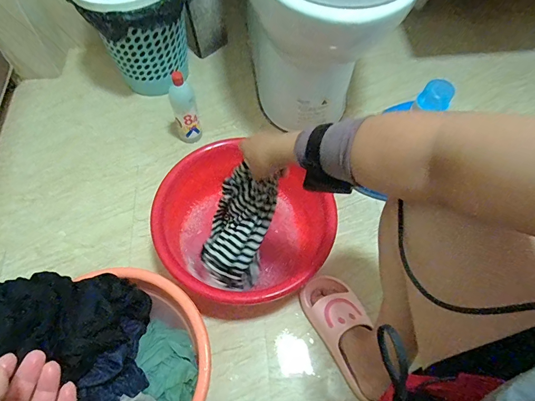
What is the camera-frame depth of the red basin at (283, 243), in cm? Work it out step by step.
Edge pixels: (150, 222), (338, 222)
Real span across the line of sight: about 40.1 cm
Apparent span = 338 - 150 = 188 px
Focal length: about 350 px
Depth = focal length * real span / apparent span = 350 * 40.1 / 188 = 74.7 cm
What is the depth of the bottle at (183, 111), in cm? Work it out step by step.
Edge pixels: (174, 70), (193, 142)
Real span across the line of sight: about 18.3 cm
Apparent span = sqrt((193 - 174)^2 + (142 - 70)^2) = 74 px
Depth = focal length * real span / apparent span = 350 * 18.3 / 74 = 86.6 cm
